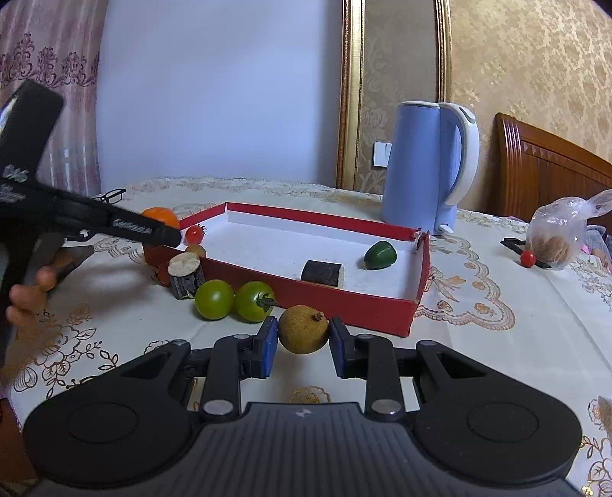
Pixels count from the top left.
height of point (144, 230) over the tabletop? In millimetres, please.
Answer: 91
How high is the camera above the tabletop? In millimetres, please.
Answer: 151
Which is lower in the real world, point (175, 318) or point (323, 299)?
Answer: point (175, 318)
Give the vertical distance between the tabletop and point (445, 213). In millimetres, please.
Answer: 39
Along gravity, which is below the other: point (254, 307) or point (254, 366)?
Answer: point (254, 307)
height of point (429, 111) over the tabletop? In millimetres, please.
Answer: 210
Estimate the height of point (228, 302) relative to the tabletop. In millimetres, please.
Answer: 18
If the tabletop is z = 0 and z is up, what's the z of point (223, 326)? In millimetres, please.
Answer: 0
